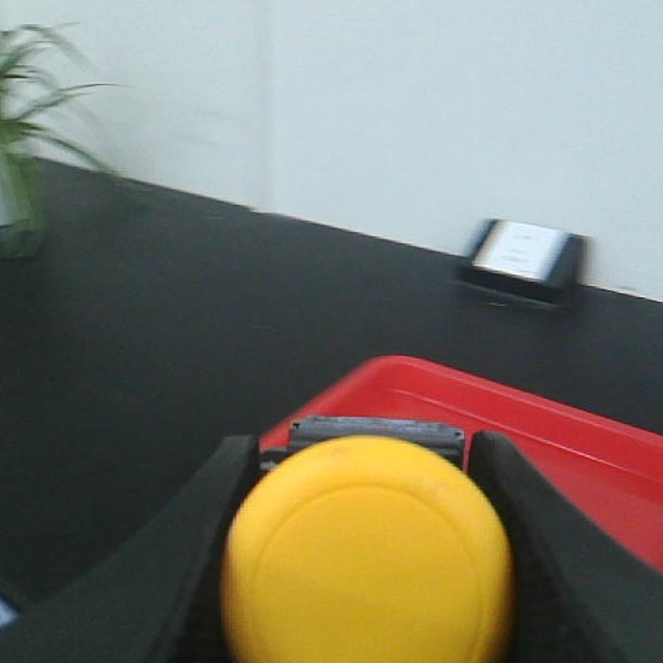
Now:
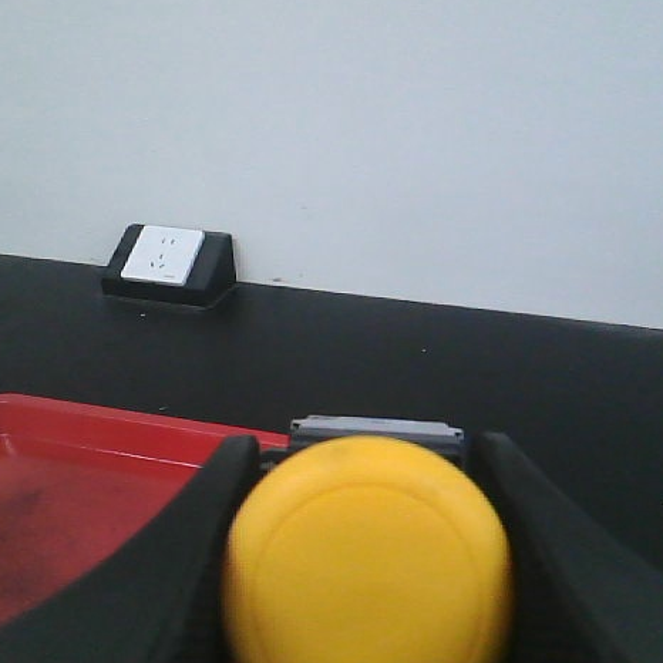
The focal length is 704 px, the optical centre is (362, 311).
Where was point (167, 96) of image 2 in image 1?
[549, 99]
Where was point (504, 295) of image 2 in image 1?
out of view
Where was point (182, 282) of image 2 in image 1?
[535, 277]
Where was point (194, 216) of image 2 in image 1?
[549, 217]
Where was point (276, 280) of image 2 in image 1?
[623, 288]
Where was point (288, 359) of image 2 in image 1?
[649, 368]
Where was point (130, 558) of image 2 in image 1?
on the gripper
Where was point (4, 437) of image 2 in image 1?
[401, 394]
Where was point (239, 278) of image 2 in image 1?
[583, 281]
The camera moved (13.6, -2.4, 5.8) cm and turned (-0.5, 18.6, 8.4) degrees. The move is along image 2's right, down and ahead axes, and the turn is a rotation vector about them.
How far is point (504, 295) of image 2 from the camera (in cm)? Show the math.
Same point in image 1: out of view, so can't triangulate
Depth by eye ≈ 87.1 cm
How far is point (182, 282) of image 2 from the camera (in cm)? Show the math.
Same point in image 1: (535, 277)
Lens distortion: small
Without the rotation = (535, 277) rotated by (0.5, -18.6, -8.4) degrees = (297, 264)
Disparity in x = 297 − 182 = 115 px
Pixels from centre = 297 − 362 = -65 px
Depth = (focal length × move right − pixels from centre × move ahead) ÷ disparity = (704 × 13.6 − (-65) × 5.8) ÷ 115 = (9574.4 − (-377)) ÷ 115 = 9951.4 ÷ 115 = 86.5 cm
